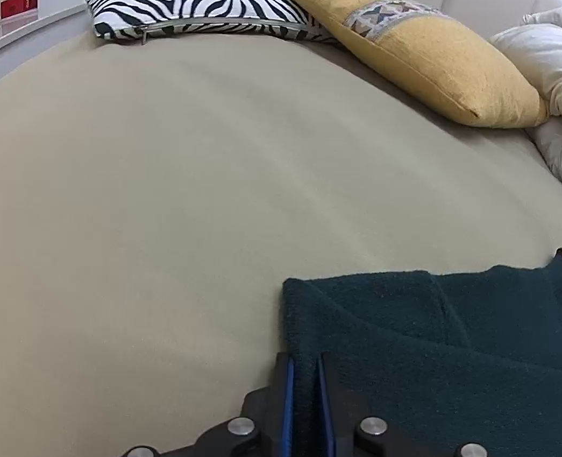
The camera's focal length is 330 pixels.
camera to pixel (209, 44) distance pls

Pixel (209, 44) lies at roughly 359 mm from the camera.

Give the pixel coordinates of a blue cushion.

I don't see the blue cushion anywhere in the frame.

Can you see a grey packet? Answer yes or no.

No.

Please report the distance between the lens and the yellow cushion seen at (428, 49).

The distance from the camera to the yellow cushion seen at (428, 49) is 310 mm.

